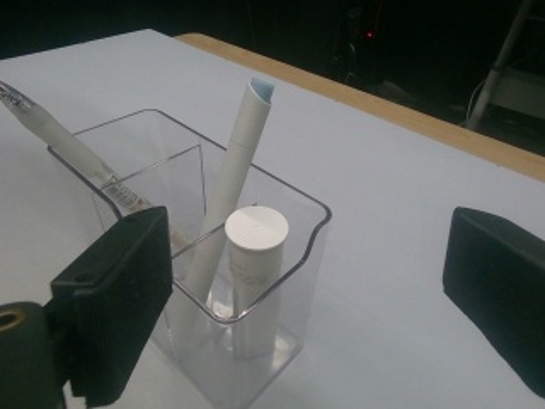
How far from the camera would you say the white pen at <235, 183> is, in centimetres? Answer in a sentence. The estimated depth of the white pen at <235, 183> from the camera is 16.9 cm.
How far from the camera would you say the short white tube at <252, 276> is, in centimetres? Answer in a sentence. The estimated depth of the short white tube at <252, 276> from the camera is 15.4 cm.
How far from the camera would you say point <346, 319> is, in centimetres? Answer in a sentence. The estimated depth of point <346, 319> from the camera is 22.9 cm.
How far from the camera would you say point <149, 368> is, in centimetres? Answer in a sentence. The estimated depth of point <149, 368> from the camera is 19.7 cm.
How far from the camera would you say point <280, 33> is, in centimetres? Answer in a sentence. The estimated depth of point <280, 33> from the camera is 157.0 cm.
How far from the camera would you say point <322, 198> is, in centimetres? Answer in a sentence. The estimated depth of point <322, 198> from the camera is 32.0 cm.
